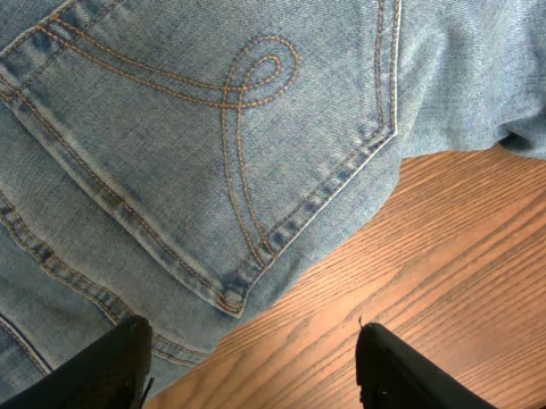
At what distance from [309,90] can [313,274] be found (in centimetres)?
11.2

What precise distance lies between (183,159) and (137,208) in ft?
0.120

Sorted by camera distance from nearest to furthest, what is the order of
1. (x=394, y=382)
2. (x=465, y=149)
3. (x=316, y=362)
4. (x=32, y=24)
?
(x=394, y=382), (x=32, y=24), (x=465, y=149), (x=316, y=362)

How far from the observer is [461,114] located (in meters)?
0.199

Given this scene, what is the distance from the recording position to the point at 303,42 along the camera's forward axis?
179 mm

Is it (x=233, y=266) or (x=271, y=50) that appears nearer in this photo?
(x=271, y=50)

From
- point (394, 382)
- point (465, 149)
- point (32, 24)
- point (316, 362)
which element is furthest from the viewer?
point (316, 362)

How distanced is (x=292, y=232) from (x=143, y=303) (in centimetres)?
9.5

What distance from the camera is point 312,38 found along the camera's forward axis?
179mm

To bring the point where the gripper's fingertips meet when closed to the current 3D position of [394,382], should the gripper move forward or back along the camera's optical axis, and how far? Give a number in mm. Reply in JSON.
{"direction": "back", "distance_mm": 22}

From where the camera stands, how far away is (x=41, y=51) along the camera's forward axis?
6.50 inches

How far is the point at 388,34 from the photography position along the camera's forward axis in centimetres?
18.2

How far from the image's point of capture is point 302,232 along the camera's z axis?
210mm

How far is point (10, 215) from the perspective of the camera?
0.605 feet

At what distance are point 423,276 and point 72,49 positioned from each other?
243 millimetres

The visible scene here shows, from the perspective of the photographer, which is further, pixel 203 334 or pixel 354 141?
pixel 203 334

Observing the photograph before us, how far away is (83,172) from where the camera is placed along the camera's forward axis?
0.183 meters

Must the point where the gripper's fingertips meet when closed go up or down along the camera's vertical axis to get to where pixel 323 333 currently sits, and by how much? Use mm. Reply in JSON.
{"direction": "down", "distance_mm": 54}

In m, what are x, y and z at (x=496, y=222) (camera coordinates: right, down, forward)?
(0.145, 0.012, 0.245)

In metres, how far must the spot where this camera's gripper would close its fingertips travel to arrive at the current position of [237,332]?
0.151

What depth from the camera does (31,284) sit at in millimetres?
197

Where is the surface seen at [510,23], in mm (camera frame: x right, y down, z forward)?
(120, -92, 190)

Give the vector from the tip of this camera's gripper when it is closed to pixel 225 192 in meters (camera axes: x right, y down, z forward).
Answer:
(-0.020, -0.040, 0.102)

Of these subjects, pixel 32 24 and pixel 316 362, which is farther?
pixel 316 362

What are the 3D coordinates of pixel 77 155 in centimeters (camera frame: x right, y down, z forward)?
(-9.8, -2.5, 18.0)

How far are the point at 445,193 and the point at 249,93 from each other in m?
0.135

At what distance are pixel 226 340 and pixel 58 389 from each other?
190mm
